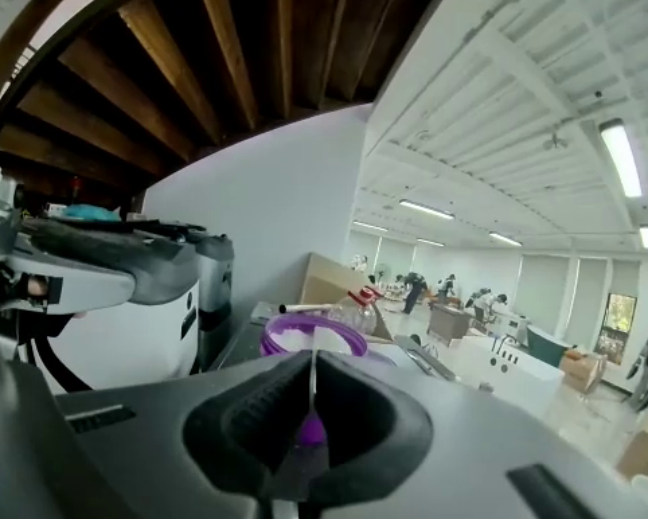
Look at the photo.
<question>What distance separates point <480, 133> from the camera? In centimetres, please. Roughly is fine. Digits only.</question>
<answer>152</answer>
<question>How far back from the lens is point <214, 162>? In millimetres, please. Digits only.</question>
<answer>1359</answer>
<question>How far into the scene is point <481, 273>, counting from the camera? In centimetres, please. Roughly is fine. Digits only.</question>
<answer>449</answer>
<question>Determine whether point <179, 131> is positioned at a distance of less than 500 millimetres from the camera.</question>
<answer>No</answer>
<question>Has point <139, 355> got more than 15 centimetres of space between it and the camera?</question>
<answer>Yes</answer>
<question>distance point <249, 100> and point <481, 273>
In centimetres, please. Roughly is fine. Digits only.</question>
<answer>586</answer>
